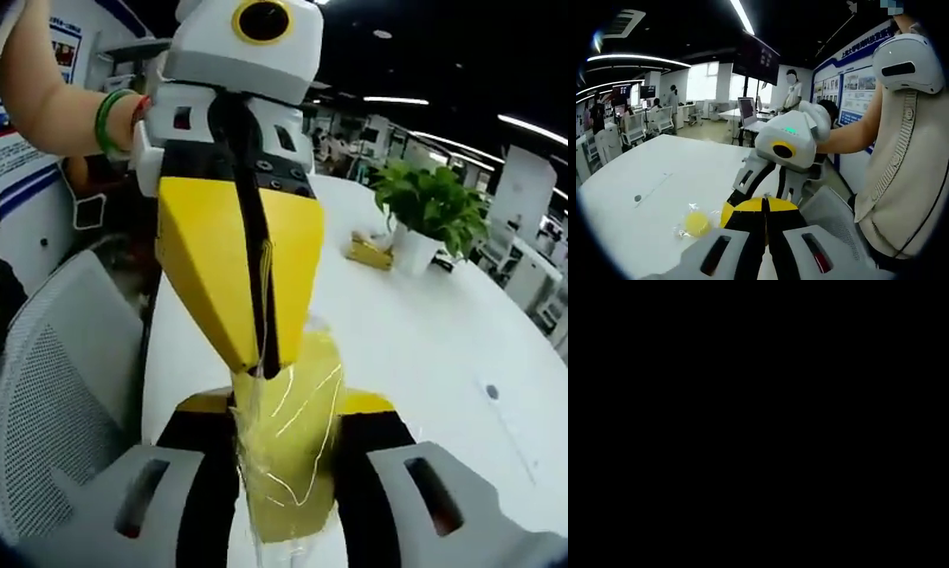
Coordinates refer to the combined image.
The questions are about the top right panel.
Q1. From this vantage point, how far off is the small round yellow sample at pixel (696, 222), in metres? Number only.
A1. 0.248

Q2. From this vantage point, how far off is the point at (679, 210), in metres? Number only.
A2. 0.300

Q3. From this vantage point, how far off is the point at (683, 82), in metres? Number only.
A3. 4.469

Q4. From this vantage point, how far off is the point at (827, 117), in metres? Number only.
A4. 0.136

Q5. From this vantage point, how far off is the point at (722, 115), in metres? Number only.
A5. 2.275

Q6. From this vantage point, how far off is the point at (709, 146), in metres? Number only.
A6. 0.835

